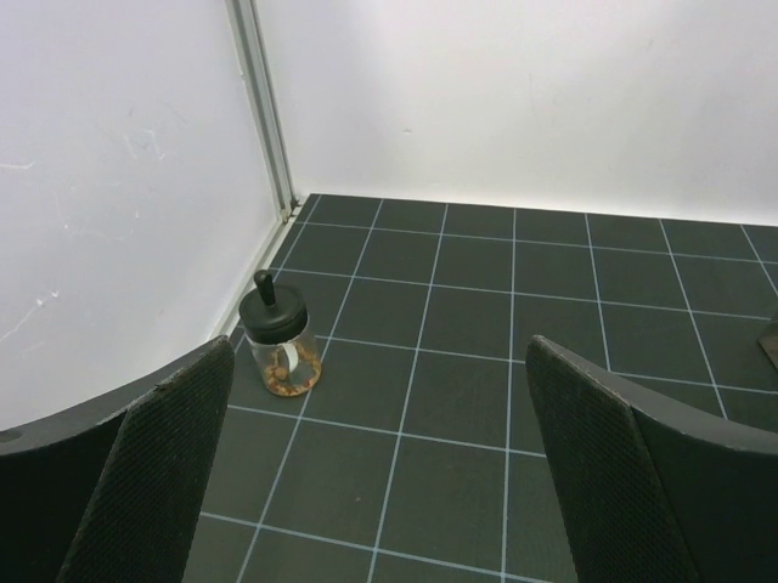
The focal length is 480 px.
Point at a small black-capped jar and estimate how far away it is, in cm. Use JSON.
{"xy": [274, 312], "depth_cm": 44.2}
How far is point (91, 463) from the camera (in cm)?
7.8
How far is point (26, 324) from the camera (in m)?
0.365
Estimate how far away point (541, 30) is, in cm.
58.0
